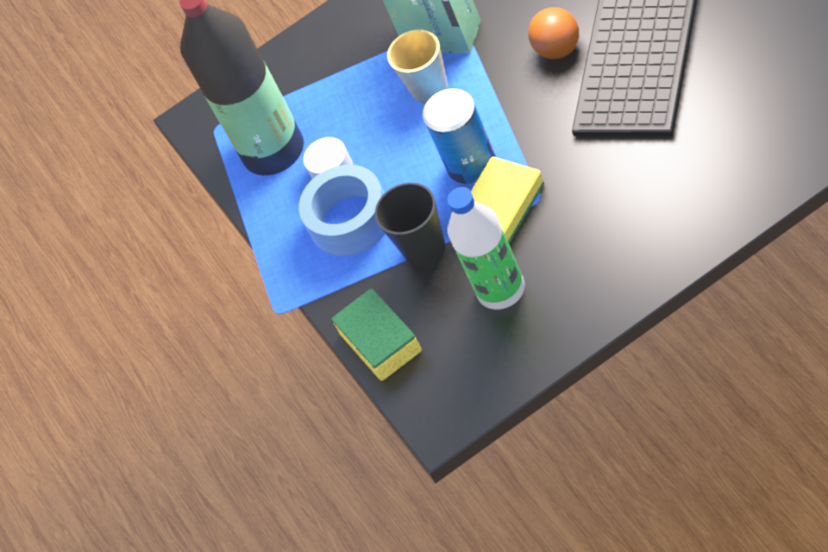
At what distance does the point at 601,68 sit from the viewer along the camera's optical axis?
2.950m

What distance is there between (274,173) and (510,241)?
1.181ft

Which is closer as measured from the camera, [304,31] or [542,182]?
[542,182]

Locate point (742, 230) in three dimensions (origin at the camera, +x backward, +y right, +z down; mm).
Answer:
(-2772, 398, -55)

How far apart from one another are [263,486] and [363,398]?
214 mm

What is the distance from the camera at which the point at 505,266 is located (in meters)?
2.751

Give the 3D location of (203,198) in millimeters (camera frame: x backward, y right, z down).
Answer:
(-4014, -369, -135)

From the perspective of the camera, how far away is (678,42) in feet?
9.640

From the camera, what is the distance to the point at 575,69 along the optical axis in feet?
9.787

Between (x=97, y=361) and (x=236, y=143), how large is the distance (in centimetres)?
100.1

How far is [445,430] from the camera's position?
2.731m

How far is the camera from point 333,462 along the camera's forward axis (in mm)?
3635

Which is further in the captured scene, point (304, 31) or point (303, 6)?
point (303, 6)

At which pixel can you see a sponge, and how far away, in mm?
(376, 334), 2792 mm

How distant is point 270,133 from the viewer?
296.2 cm

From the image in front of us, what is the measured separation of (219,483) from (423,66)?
99.9 cm

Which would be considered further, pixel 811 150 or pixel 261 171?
pixel 261 171

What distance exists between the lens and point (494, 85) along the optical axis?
3006 mm
